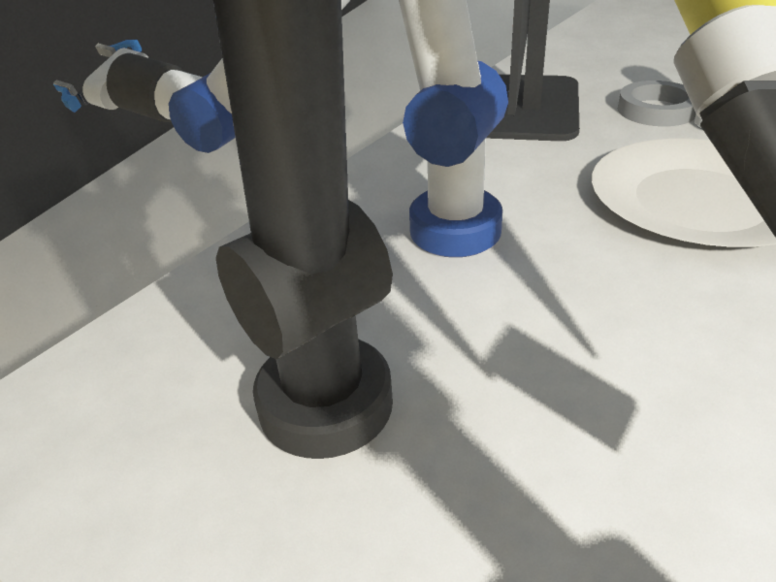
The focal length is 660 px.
By what amount is the monitor at <557, 92> deeper than the plate at <680, 193>, in inches? Round it. Reply in plain English. Around 9 inches, I think.
Could you figure out which of the surface at <223, 106> and the surface at <314, 426> is farther away? Reply in plain English. The surface at <223, 106>.
How far off is the surface at <537, 161> from whoever took this picture, in inches? Round it. Reply in plain English. It's 33 inches away.
What's the distance to the surface at <312, 389> from the camera position, in inches? Round it. Reply in plain English. Roughly 19 inches from the viewpoint.
In this picture, how far from the camera is the surface at <292, 359>, in inches? Round it. Reply in plain English. I'd estimate 18 inches.
If you measured straight from the surface at <292, 359> to the surface at <223, 106> with a ruler, what would you get, in inches? Round it. Reply in plain English. Roughly 15 inches.
In this picture, how far from the camera is the surface at <471, 161>, in inches? Round it. Reply in plain English. Close to 25 inches.
